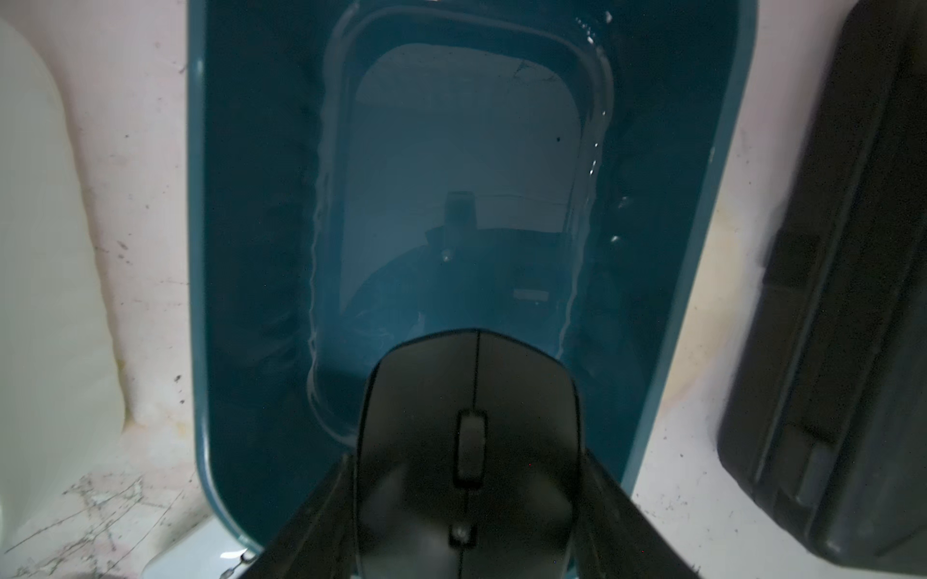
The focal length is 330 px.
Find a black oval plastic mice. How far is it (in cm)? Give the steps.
Pixel: (471, 441)
Opposite edges: (357, 454), (580, 454)
Apparent size = 580 - 357 = 223 px
Real size ≈ 5.4 cm
Distance from the camera = focal length · real size / apparent size = 330 · 5.4 / 223 = 8.0 cm
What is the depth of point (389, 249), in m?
0.17
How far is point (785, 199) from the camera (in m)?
0.17
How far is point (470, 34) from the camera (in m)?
0.15
